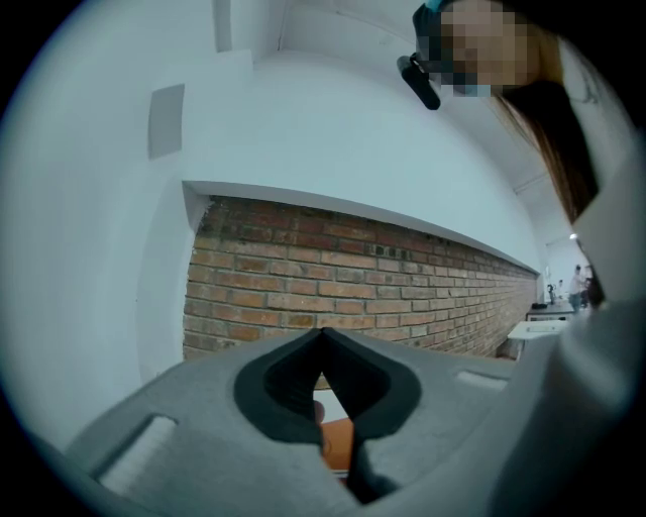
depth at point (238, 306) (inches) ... 18.3
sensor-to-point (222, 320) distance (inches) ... 17.4
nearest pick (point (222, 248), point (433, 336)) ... point (222, 248)
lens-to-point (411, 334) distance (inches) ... 23.1
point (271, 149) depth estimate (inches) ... 17.5
